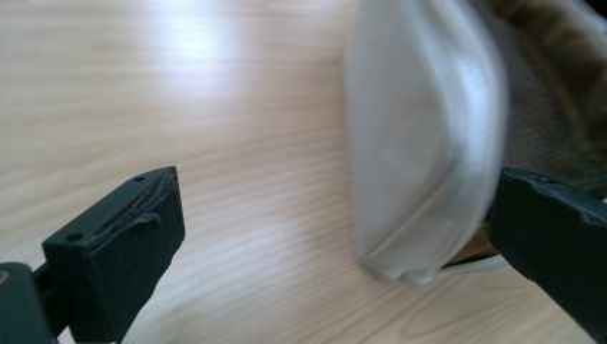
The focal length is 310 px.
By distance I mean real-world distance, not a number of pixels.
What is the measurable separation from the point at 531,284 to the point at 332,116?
160mm

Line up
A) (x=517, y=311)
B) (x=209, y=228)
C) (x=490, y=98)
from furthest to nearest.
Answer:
(x=517, y=311), (x=209, y=228), (x=490, y=98)

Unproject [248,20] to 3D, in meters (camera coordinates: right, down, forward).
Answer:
(-0.047, -0.129, 0.265)

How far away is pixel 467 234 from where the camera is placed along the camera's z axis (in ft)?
0.362

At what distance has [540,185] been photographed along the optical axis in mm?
66

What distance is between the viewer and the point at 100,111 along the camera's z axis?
0.558ft

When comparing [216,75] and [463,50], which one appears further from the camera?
[216,75]

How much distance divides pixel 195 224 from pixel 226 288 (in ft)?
0.112

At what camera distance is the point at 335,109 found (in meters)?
0.227

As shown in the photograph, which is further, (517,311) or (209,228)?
(517,311)

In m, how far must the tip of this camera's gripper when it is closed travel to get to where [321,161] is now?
0.083

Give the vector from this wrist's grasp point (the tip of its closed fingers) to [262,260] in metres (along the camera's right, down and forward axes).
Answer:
(-0.029, 0.040, 0.036)

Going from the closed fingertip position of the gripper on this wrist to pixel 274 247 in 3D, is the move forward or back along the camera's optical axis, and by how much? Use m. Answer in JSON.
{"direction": "forward", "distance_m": 0.041}

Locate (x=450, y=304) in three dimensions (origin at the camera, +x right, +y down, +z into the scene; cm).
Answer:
(7.6, 6.9, 16.1)

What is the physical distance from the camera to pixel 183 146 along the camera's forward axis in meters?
0.171

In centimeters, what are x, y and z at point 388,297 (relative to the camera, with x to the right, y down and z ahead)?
(4.2, 6.2, 15.4)

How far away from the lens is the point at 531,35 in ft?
0.570

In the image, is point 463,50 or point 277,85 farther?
point 277,85

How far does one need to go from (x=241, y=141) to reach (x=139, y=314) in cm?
10.2

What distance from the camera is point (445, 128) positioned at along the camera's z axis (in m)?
0.097

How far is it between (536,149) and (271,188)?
0.420 ft

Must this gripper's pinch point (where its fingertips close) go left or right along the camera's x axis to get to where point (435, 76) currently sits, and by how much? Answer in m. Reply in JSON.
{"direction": "right", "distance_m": 0.034}

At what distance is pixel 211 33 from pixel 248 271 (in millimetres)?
186

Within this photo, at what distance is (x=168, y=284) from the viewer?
130mm

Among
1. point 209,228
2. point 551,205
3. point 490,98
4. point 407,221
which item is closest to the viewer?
point 551,205

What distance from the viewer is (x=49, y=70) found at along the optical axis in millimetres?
176

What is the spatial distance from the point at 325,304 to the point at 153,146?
4.70 inches
